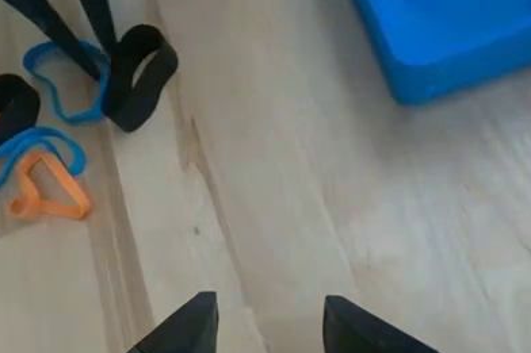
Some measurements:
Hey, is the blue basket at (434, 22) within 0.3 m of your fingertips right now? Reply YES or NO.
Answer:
YES
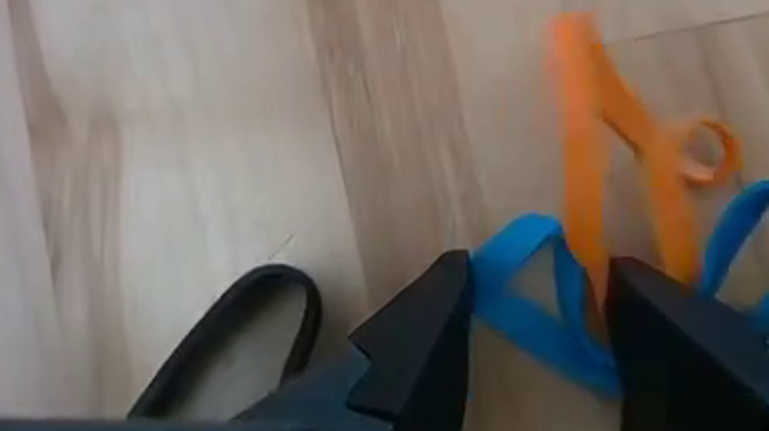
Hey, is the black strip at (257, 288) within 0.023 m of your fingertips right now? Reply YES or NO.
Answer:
NO
